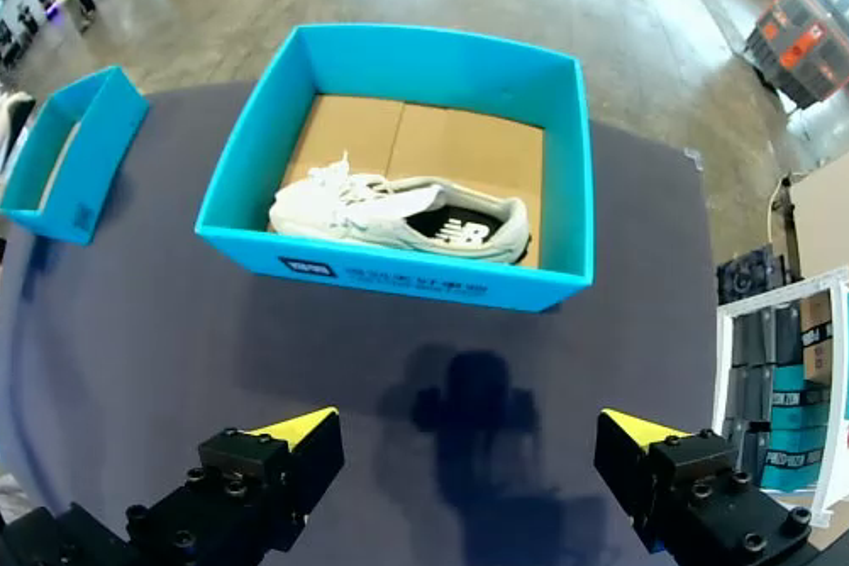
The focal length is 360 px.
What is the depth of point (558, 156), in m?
0.41
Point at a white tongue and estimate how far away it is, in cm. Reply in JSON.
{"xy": [404, 204], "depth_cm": 31.7}
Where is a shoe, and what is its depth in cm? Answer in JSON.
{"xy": [343, 212], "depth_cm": 32.7}
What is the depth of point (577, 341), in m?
0.43
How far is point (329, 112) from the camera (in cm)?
45.1
